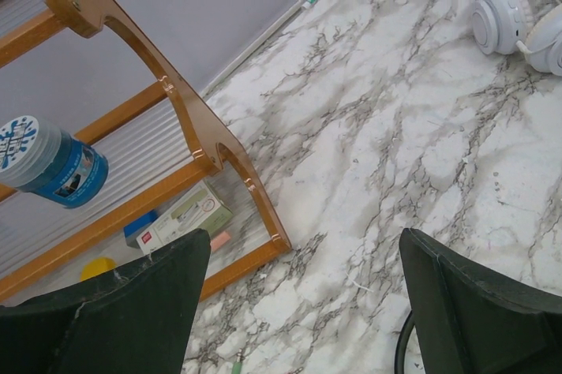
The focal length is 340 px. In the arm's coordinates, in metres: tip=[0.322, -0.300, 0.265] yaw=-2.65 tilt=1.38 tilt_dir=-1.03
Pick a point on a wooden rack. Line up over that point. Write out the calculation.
Wooden rack: at (63, 17)
Going straight down, the gripper lands at: (378, 319)
Gap right in the picture: about -0.139 m
Gap up in the picture: about 0.136 m
Picture right, in the arm's axes = (cos(yaw), sin(yaw)) = (cos(-2.65), sin(-2.65)) = (-0.882, -0.472)
Picture up, in the arm's axes = (-sin(yaw), cos(yaw)) = (0.472, -0.882)
Move = gap right * picture right + gap up * picture up = -0.139 * (-0.882, -0.472) + 0.136 * (0.472, -0.882) = (0.187, -0.054) m
Goal = tip + move = (0.322, -0.300) + (0.187, -0.054) = (0.509, -0.354) m
Distance to move = sqrt(0.187^2 + (-0.054)^2) = 0.195 m
Lined up before the move (within 0.02 m)? 0.195 >= 0.02, so no
